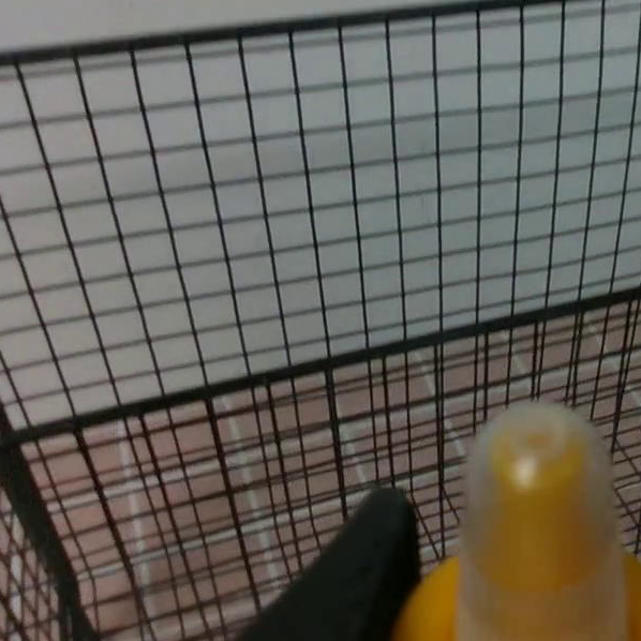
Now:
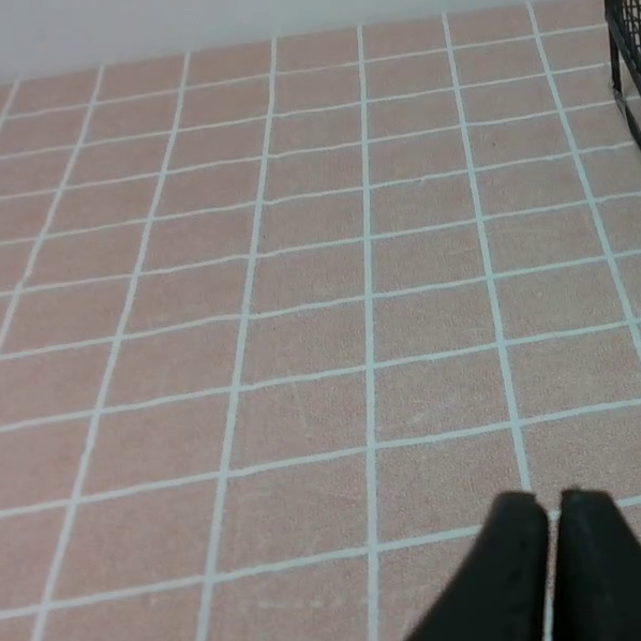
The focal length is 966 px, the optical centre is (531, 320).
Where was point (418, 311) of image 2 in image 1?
out of view
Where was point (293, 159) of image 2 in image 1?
out of view
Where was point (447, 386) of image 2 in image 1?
out of view
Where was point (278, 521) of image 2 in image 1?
out of view
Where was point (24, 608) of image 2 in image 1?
out of view
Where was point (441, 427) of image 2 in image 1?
out of view
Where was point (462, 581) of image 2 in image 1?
on the gripper
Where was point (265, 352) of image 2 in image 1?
out of view
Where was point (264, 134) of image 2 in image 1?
out of view
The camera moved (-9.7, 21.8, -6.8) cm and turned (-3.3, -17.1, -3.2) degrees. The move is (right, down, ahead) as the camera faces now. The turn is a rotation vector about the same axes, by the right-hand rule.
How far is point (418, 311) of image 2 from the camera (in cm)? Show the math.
In image 1: out of view, so can't triangulate
Depth ≈ 36.0 cm
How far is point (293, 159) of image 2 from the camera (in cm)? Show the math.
In image 1: out of view, so can't triangulate
Depth ≈ 44.8 cm
